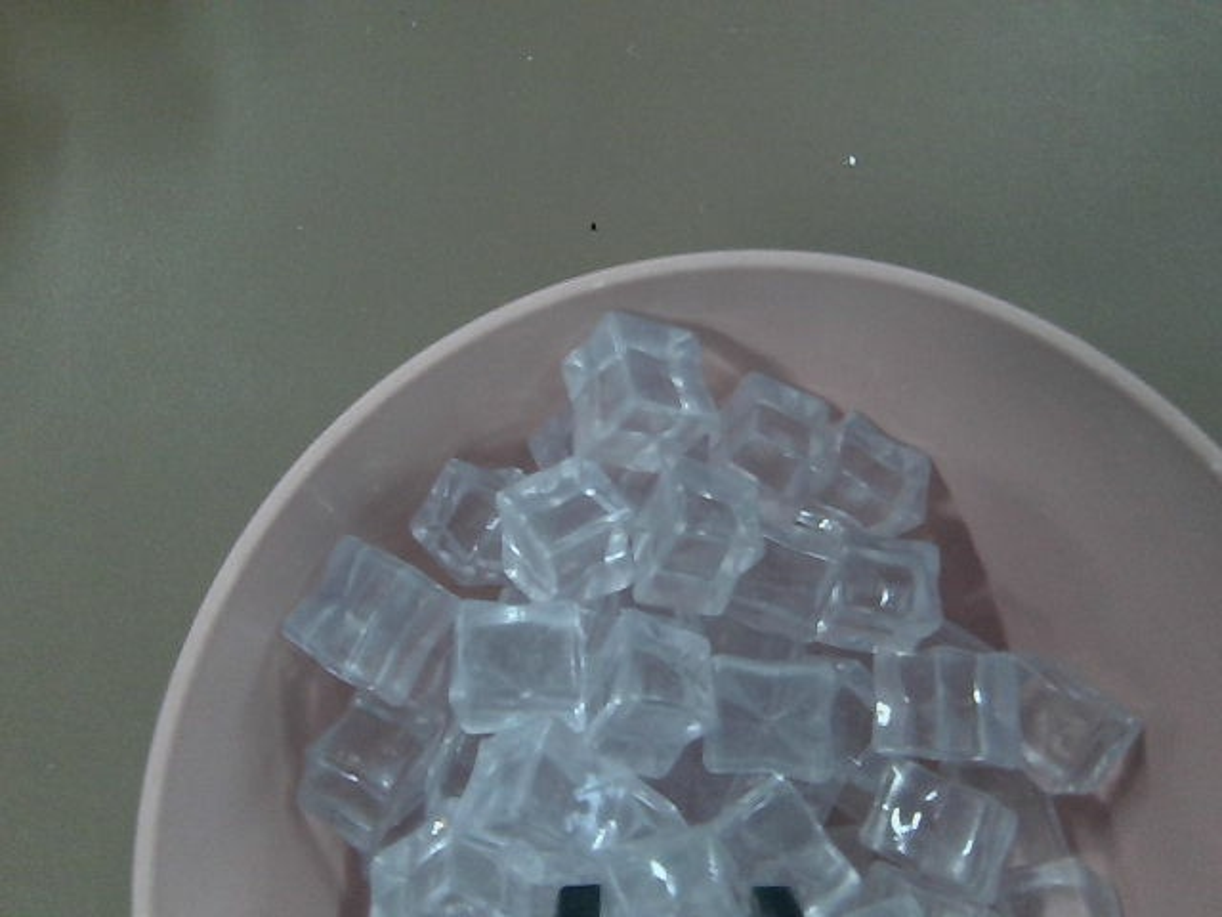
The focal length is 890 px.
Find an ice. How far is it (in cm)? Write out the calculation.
Position in the image: (375, 621)
Edge pixels: (319, 584), (435, 661)
Size in the image = √((435 − 319)² + (661 − 584)²) = 139 px
True size ≈ 2.7 cm
Depth = focal length × true size ÷ size in the image = 890 × 2.7 ÷ 139 = 17.3 cm
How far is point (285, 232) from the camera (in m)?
0.275
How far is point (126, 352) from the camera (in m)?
0.269
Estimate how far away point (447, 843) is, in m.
0.164
